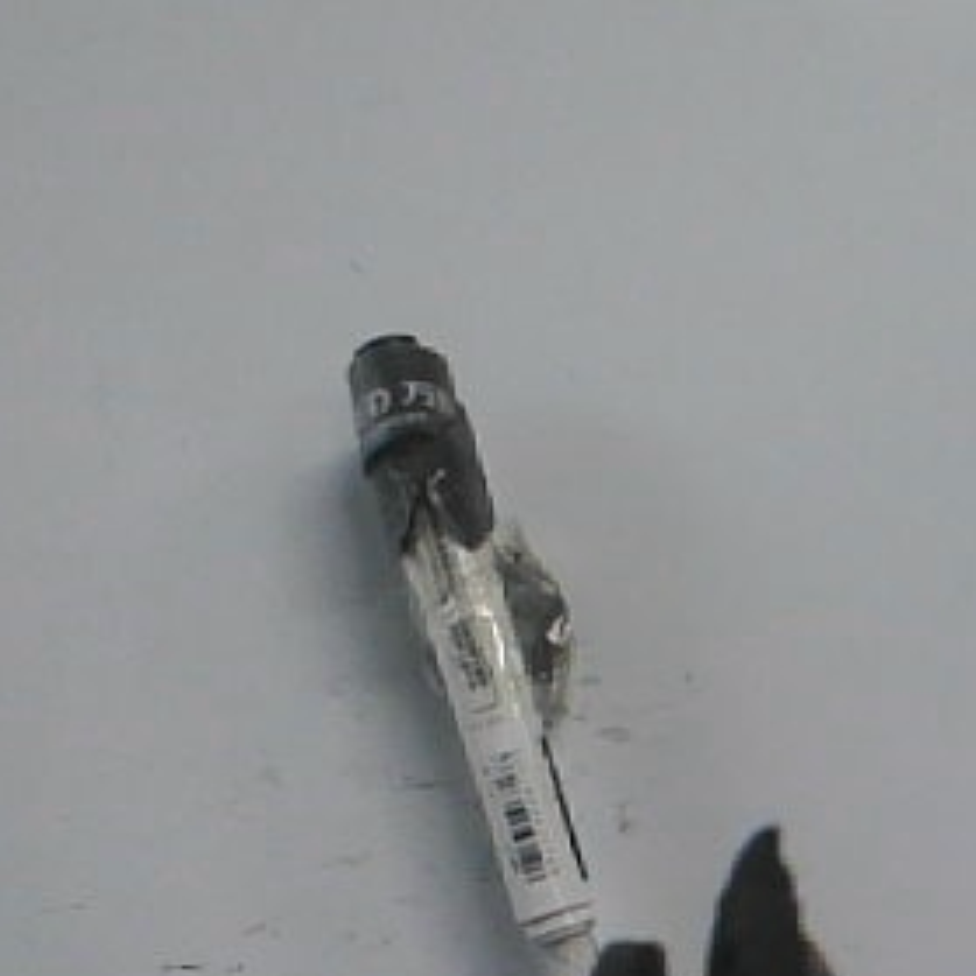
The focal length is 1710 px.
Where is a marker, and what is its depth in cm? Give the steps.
Position in the image: (414, 432)
Edges: (395, 337), (592, 927)
Size in pixels = sqrt((592 - 395)^2 + (927 - 337)^2) = 622 px
True size: about 11.7 cm
Distance from the camera = focal length * true size / size in pixels = 1710 * 11.7 / 622 = 32.2 cm
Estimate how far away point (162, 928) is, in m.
0.33
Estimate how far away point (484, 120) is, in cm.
34.9
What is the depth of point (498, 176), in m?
0.35
